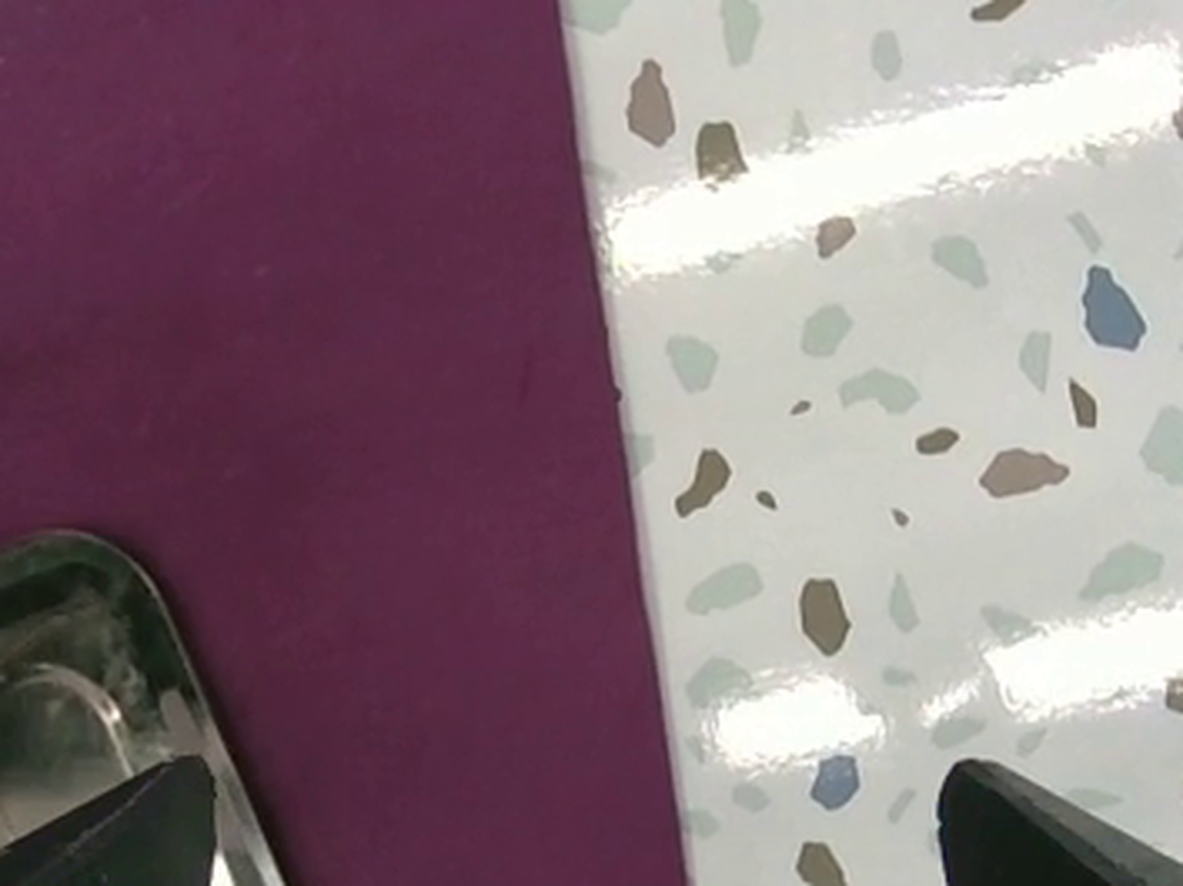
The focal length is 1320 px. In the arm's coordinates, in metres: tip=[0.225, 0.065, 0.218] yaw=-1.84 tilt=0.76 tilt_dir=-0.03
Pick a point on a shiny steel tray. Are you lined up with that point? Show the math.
Shiny steel tray: at (31, 680)
Spot straight below the gripper: (762, 593)
Gap right in the picture ≈ -0.220 m
Gap up in the picture ≈ -0.031 m
Picture right, in the arm's axes = (cos(yaw), sin(yaw)) = (cos(-1.84), sin(-1.84)) = (-0.266, -0.964)
Picture up, in the arm's axes = (-sin(yaw), cos(yaw)) = (0.964, -0.266)
Move = gap right × picture right + gap up × picture up = -0.220 × (-0.266, -0.964) + (-0.031) × (0.964, -0.266) = (0.029, 0.220) m
Target = tip + move = (0.225, 0.065) + (0.029, 0.220) = (0.254, 0.285) m
Distance to move = √(0.029² + 0.220²) = 0.222 m
Lined up (within 0.02 m)? 0.222 ≥ 0.02, so no
